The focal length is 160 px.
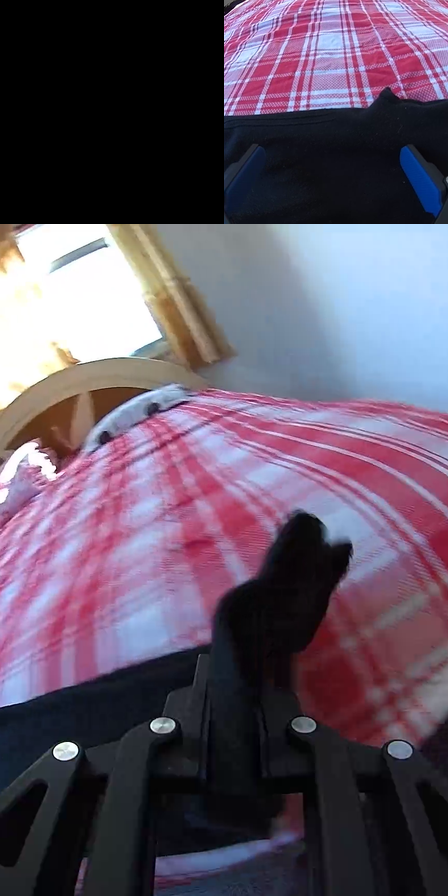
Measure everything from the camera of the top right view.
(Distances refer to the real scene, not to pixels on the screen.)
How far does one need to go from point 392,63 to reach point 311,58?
0.379 ft

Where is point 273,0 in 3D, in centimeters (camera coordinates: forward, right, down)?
(58.0, -28.6, -50.6)

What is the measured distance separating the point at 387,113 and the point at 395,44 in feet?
0.467

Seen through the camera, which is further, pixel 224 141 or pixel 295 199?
pixel 224 141

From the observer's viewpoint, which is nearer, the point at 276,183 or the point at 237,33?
the point at 276,183

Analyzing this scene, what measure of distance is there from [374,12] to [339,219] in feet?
1.247

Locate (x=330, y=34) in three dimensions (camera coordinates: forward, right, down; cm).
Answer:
(26.7, -0.9, -13.8)

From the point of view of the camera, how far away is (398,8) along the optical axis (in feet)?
1.063

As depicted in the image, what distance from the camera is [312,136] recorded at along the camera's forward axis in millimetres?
124

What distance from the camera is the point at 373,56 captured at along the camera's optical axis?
0.209 metres

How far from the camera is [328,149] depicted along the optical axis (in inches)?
4.68

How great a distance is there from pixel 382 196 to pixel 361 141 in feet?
0.143

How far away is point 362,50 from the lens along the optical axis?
22.5 cm

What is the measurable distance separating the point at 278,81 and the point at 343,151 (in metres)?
0.137

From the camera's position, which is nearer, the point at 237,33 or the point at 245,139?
the point at 245,139

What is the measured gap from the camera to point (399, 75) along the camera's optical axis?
17.6 cm

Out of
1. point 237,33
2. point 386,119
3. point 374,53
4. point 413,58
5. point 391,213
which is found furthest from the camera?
point 237,33

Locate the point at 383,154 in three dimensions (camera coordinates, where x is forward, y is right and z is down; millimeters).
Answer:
(112, 34, 31)

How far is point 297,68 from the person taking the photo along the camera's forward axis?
215mm

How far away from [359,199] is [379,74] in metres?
0.140

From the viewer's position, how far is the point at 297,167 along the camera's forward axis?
11.7 centimetres

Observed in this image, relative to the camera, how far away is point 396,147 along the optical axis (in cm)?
11.2

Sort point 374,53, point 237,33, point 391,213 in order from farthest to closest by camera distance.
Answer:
point 237,33 > point 374,53 > point 391,213
